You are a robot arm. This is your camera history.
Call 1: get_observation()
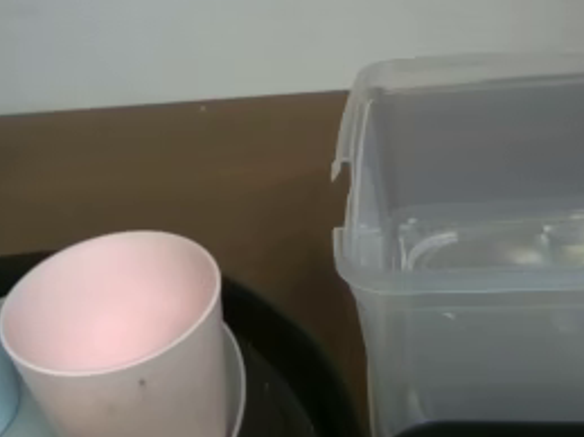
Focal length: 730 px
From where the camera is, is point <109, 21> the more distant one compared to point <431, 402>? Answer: yes
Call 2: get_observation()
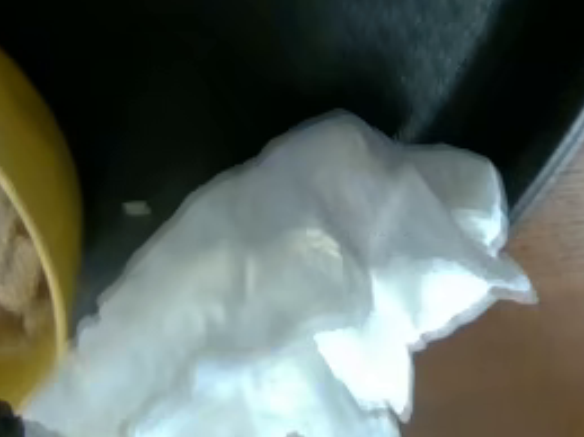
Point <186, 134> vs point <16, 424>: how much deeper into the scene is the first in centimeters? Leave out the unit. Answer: 6.9
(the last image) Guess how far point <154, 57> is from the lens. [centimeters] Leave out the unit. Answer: 16.1
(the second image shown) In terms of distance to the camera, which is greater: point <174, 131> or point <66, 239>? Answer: point <174, 131>
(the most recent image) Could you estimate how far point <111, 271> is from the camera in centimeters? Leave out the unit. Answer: 19.1
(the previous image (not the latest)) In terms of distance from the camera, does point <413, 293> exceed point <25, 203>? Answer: no
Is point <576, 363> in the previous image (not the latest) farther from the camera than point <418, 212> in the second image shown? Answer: yes
